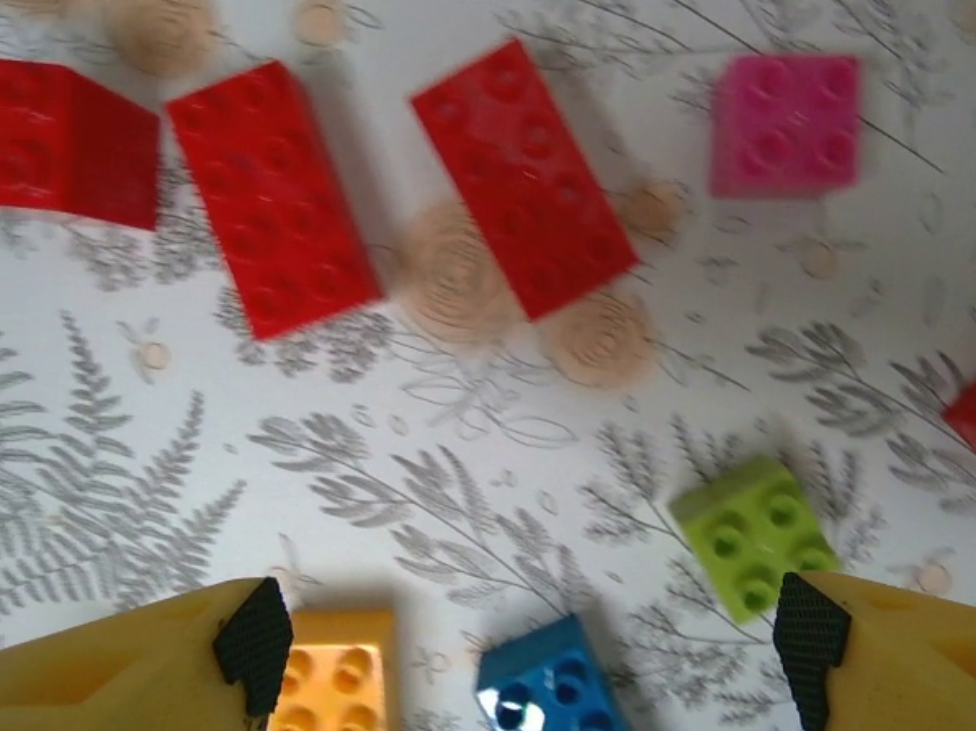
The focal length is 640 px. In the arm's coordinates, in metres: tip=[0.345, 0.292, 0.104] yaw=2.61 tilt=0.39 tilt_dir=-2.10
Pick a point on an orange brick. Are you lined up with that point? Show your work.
Orange brick: pixel (332, 699)
Going straight down, the gripper lands at: (530, 474)
Offset right in the picture ≈ -0.053 m
Offset up in the picture ≈ -0.056 m
Picture right, in the arm's axes = (cos(yaw), sin(yaw)) = (cos(2.61), sin(2.61)) = (-0.862, 0.507)
Picture up, in the arm's axes = (-sin(yaw), cos(yaw)) = (-0.507, -0.862)
Move = offset right × picture right + offset up × picture up = -0.053 × (-0.862, 0.507) + (-0.056) × (-0.507, -0.862) = (0.074, 0.021) m
New position = tip + move = (0.345, 0.292) + (0.074, 0.021) = (0.419, 0.313) m
Distance to move = √(0.074² + 0.021²) = 0.077 m
Lined up (within 0.02 m)? 0.077 ≥ 0.02, so no
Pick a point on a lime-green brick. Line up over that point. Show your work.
Lime-green brick: pixel (752, 535)
Going straight down, the gripper lands at: (530, 474)
Offset right in the picture ≈ 0.056 m
Offset up in the picture ≈ -0.012 m
Picture right, in the arm's axes = (cos(yaw), sin(yaw)) = (cos(2.61), sin(2.61)) = (-0.862, 0.507)
Picture up, in the arm's axes = (-sin(yaw), cos(yaw)) = (-0.507, -0.862)
Move = offset right × picture right + offset up × picture up = 0.056 × (-0.862, 0.507) + (-0.012) × (-0.507, -0.862) = (-0.042, 0.039) m
New position = tip + move = (0.345, 0.292) + (-0.042, 0.039) = (0.303, 0.331) m
Distance to move = √((-0.042)² + 0.039²) = 0.057 m
Lined up before the move (within 0.02 m)? 0.057 ≥ 0.02, so no
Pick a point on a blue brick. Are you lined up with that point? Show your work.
Blue brick: pixel (546, 692)
Going straight down, the gripper lands at: (530, 474)
Offset right in the picture ≈ 0.003 m
Offset up in the picture ≈ -0.055 m
Picture right, in the arm's axes = (cos(yaw), sin(yaw)) = (cos(2.61), sin(2.61)) = (-0.862, 0.507)
Picture up, in the arm's axes = (-sin(yaw), cos(yaw)) = (-0.507, -0.862)
Move = offset right × picture right + offset up × picture up = 0.003 × (-0.862, 0.507) + (-0.055) × (-0.507, -0.862) = (0.025, 0.049) m
New position = tip + move = (0.345, 0.292) + (0.025, 0.049) = (0.370, 0.341) m
Distance to move = √(0.025² + 0.049²) = 0.055 m
Lined up (within 0.02 m)? 0.055 ≥ 0.02, so no
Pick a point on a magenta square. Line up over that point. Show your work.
Magenta square: pixel (787, 123)
Going straight down, the gripper lands at: (530, 474)
Offset right in the picture ≈ 0.064 m
Offset up in the picture ≈ 0.091 m
Picture right, in the arm's axes = (cos(yaw), sin(yaw)) = (cos(2.61), sin(2.61)) = (-0.862, 0.507)
Picture up, in the arm's axes = (-sin(yaw), cos(yaw)) = (-0.507, -0.862)
Move = offset right × picture right + offset up × picture up = 0.064 × (-0.862, 0.507) + 0.091 × (-0.507, -0.862) = (-0.101, -0.046) m
New position = tip + move = (0.345, 0.292) + (-0.101, -0.046) = (0.244, 0.246) m
Distance to move = √((-0.101)² + (-0.046)²) = 0.111 m
Lined up before the move (within 0.02 m)? 0.111 ≥ 0.02, so no
